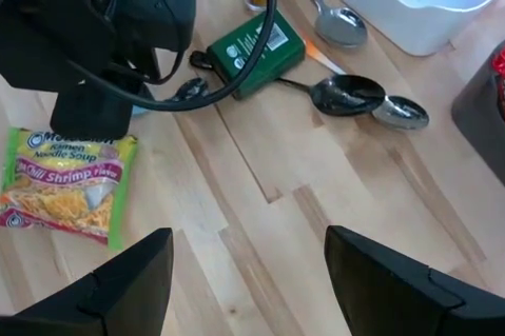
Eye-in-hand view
**Before grasping, in my camera's picture, do I need to go up or down to point straight at the green box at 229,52? Return JSON.**
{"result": "up"}

**Sideways move to line up with the green box, please. I need it in m. Return JSON. Use signs: + is right.**
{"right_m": -0.006}

**Sideways, where's the packet at 64,174 compared to the fingertips? I need it in m. Return JSON. Count right as positive.**
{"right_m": -0.164}

**How far ahead, along the approach direction, is the green box from the gripper fingers? I need it in m. Return JSON.**
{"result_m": 0.265}

